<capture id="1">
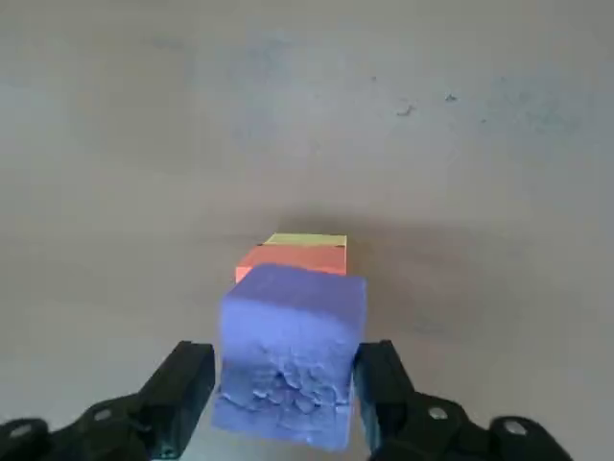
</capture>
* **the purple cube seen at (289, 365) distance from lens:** 13.2 cm.
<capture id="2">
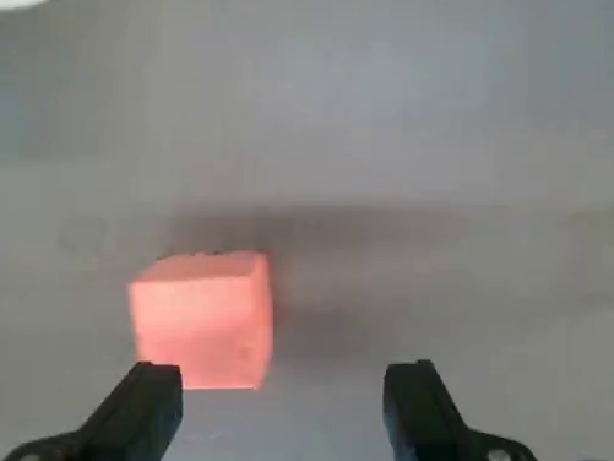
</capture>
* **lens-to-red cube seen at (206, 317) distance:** 23.7 cm.
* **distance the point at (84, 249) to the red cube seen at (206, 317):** 11.6 cm.
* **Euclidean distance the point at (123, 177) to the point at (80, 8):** 10.1 cm.
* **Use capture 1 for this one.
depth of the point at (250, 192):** 31.8 cm.
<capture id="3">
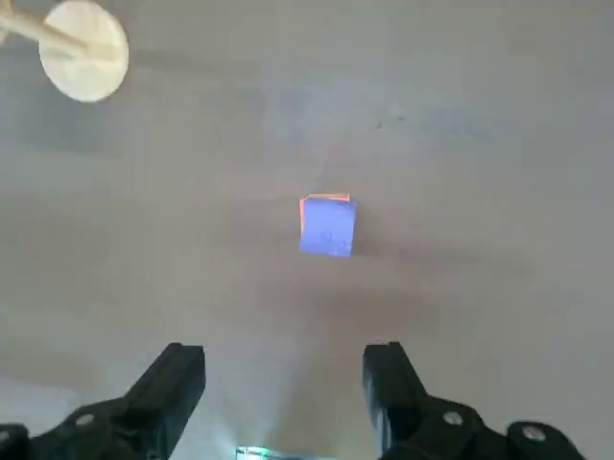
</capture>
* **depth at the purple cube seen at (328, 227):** 42.0 cm.
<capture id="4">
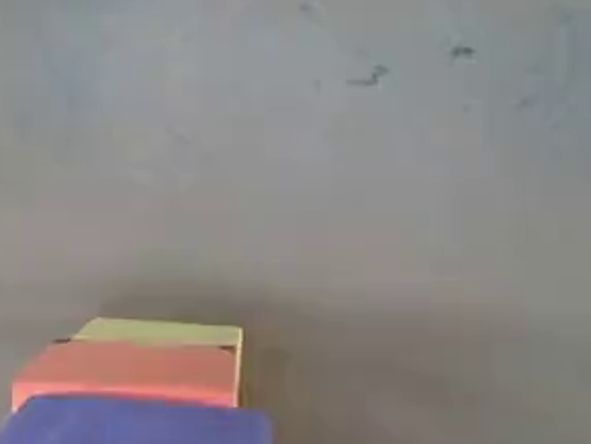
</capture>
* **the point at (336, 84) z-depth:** 32.2 cm.
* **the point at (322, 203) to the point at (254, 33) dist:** 7.1 cm.
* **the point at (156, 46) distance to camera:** 31.8 cm.
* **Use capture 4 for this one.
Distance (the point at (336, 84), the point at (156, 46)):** 7.2 cm.
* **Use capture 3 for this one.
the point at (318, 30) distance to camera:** 54.7 cm.
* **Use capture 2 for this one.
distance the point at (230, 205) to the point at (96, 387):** 15.4 cm.
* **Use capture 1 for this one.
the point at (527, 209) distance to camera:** 29.7 cm.
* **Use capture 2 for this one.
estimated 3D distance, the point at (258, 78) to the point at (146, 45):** 6.8 cm.
